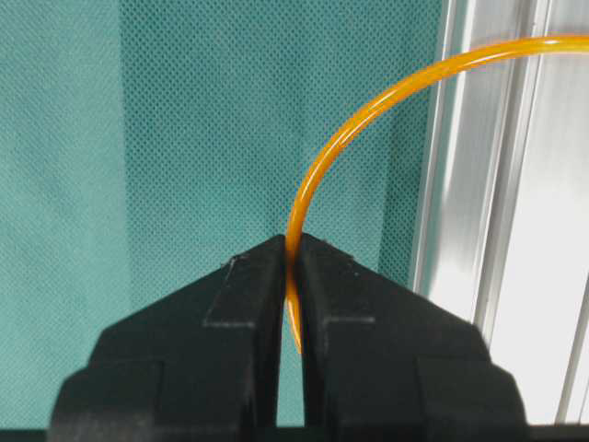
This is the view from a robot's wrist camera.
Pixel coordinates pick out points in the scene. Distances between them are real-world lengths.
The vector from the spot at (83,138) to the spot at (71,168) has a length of 1 cm.
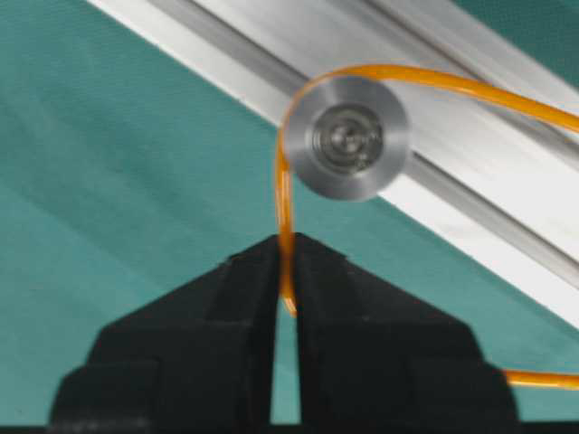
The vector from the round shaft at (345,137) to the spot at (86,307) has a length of 15 cm.
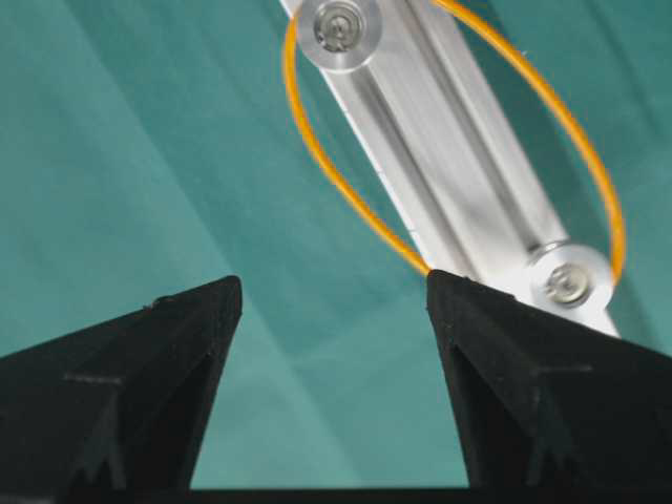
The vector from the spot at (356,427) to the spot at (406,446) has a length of 3 cm.
